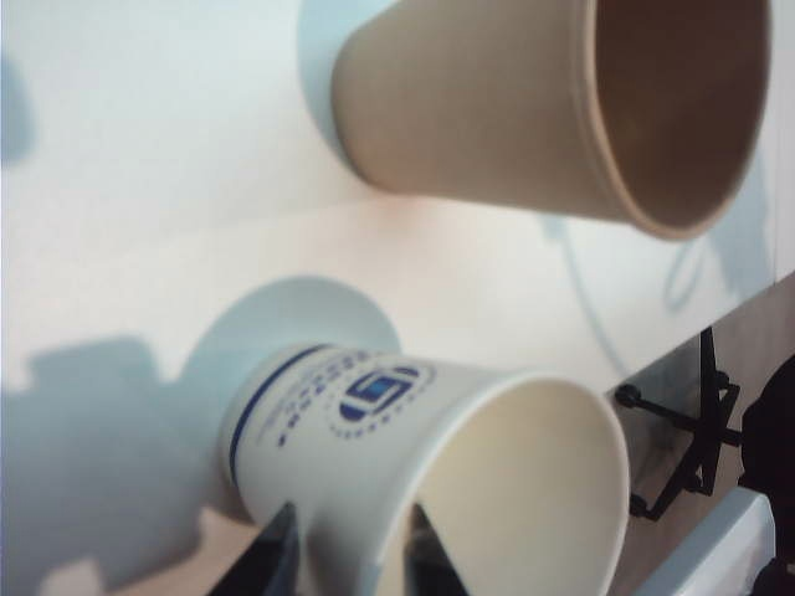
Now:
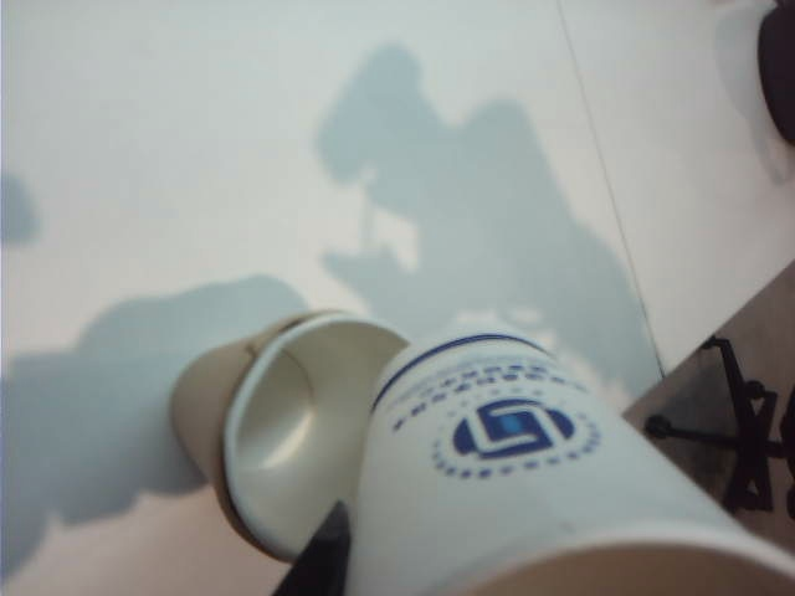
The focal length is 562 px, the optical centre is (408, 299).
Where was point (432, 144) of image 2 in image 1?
out of view
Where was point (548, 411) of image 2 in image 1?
on the gripper
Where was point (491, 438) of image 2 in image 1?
on the gripper
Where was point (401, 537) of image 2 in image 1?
moved
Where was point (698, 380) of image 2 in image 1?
[673, 359]
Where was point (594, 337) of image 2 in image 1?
[734, 210]
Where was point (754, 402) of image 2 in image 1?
[720, 392]
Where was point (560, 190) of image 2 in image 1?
hidden
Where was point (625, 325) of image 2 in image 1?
[759, 211]
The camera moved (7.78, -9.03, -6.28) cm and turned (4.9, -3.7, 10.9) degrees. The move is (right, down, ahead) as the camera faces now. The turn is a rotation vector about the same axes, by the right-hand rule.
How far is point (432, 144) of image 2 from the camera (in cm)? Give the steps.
In image 1: out of view, so can't triangulate
Depth ≈ 32.2 cm
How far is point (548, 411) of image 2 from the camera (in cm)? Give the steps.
In image 1: it moves with the camera, so can't triangulate
Depth ≈ 9.5 cm
